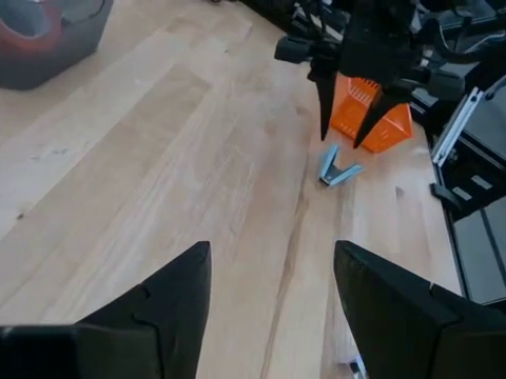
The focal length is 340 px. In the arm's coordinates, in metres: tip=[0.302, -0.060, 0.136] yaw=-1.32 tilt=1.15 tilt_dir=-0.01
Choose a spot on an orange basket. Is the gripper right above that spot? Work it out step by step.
Orange basket: pixel (392, 131)
Spot straight below the gripper: (141, 363)
Gap right in the image ≈ 0.262 m
Gap up in the image ≈ 0.306 m
Image right, in the arm's axes = (cos(yaw), sin(yaw)) = (cos(-1.32), sin(-1.32)) = (0.248, -0.969)
Image up, in the arm's axes = (-sin(yaw), cos(yaw)) = (0.969, 0.248)
Move = gap right × image right + gap up × image up = 0.262 × (0.248, -0.969) + 0.306 × (0.969, 0.248) = (0.361, -0.178) m
Goal = tip + move = (0.302, -0.060) + (0.361, -0.178) = (0.663, -0.238) m
Length of the move = √(0.361² + (-0.178)²) = 0.402 m
Lined up (within 0.02 m)? 0.402 ≥ 0.02, so no
